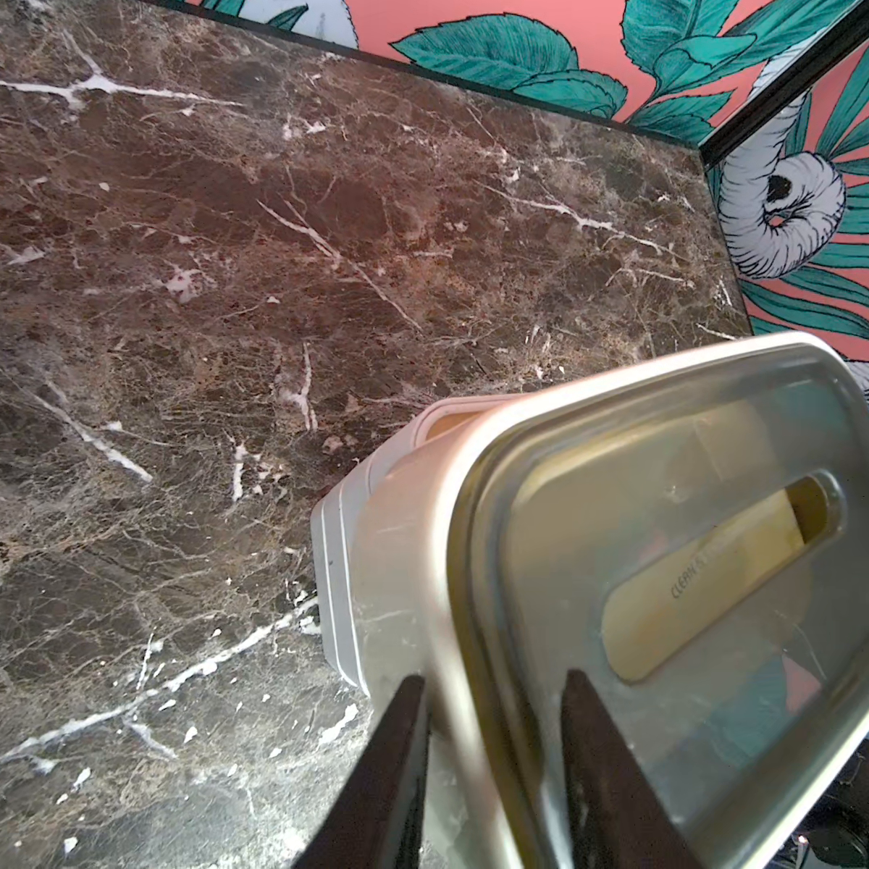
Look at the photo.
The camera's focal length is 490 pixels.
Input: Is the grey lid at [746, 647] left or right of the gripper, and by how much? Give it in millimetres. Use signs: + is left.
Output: -72
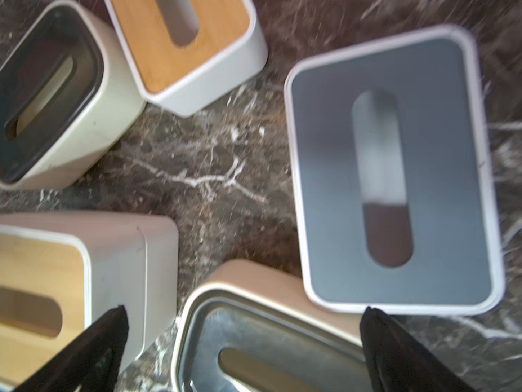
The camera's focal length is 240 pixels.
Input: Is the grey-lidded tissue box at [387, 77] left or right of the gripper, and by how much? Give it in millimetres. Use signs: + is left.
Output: -104
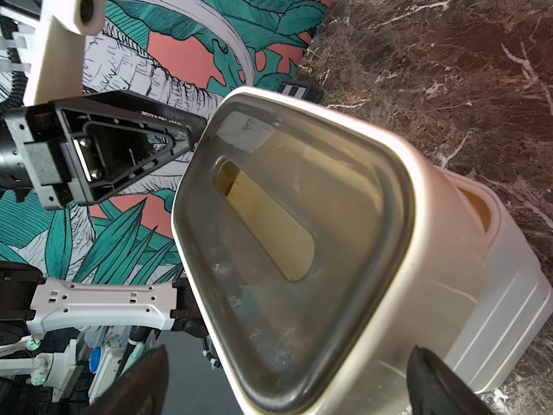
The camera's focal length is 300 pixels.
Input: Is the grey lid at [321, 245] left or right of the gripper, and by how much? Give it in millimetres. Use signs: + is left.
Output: -15
